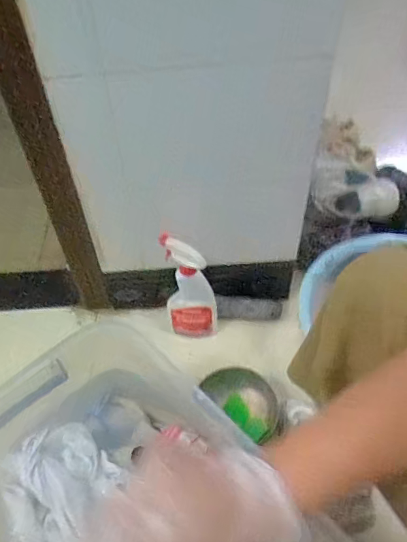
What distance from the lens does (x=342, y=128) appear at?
1.210m

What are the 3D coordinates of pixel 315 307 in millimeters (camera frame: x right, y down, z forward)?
(227, 75, 944)

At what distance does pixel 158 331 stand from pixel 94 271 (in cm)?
17.5

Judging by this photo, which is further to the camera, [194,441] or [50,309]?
[50,309]

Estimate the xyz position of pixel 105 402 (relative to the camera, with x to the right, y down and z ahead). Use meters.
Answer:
(-0.140, 0.187, 0.643)

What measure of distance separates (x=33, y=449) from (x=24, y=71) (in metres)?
0.499

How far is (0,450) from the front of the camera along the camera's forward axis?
59.3cm

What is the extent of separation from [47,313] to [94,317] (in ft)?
0.327

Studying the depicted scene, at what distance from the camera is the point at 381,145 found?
1.912m

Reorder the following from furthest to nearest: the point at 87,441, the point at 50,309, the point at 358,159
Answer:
the point at 358,159 > the point at 50,309 > the point at 87,441

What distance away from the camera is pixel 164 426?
1.997 ft

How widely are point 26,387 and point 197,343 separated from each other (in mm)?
399

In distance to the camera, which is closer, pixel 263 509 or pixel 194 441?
pixel 263 509

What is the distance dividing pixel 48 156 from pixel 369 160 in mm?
800

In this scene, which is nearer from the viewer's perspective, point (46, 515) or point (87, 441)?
point (46, 515)

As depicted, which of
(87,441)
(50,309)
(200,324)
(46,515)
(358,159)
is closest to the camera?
(46,515)

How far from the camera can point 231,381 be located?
31.81 inches

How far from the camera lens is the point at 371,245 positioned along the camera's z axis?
91.6 centimetres

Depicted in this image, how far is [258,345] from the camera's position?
0.945 metres

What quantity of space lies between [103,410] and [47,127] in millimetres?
411

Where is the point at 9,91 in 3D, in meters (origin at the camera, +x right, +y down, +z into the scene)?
(-0.262, -0.242, 0.623)

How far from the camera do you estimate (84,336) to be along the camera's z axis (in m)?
0.608

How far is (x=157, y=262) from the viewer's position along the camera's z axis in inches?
34.56
